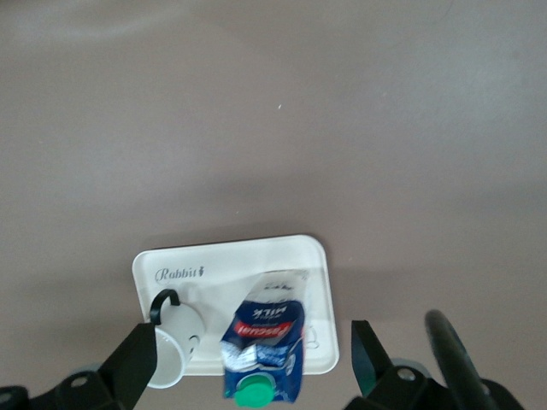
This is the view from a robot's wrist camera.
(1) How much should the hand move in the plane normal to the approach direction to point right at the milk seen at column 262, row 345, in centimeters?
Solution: The gripper should go 0.1 cm right and 7.9 cm down.
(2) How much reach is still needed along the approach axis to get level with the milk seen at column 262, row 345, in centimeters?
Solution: Around 12.2 cm forward.
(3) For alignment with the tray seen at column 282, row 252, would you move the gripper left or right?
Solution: Easy: right.
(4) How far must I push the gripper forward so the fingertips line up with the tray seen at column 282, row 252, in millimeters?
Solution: Approx. 310 mm.
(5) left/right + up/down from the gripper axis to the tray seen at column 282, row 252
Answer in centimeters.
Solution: The alignment correction needed for the tray seen at column 282, row 252 in the gripper frame is 2.4 cm right and 4.3 cm down.
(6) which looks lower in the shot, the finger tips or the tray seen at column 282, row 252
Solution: In the shot, the finger tips appear lower than the tray seen at column 282, row 252.
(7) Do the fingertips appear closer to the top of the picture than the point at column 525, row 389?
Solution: Yes.
